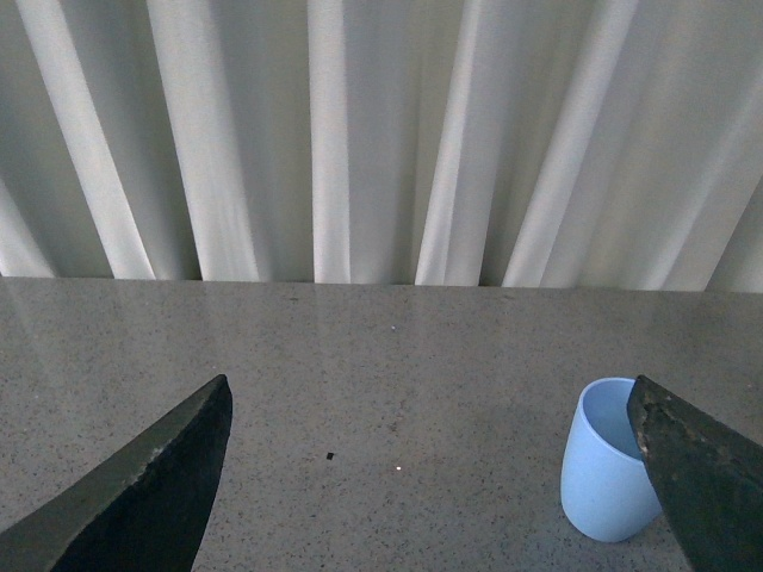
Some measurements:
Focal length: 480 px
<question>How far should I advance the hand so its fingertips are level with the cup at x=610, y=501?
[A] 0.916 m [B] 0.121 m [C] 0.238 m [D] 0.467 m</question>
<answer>B</answer>
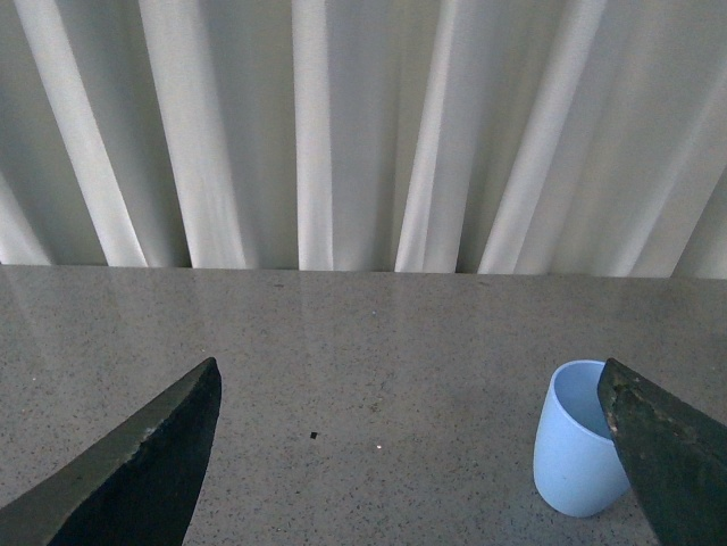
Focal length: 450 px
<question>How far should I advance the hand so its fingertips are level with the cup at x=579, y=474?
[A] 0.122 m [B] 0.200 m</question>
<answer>A</answer>
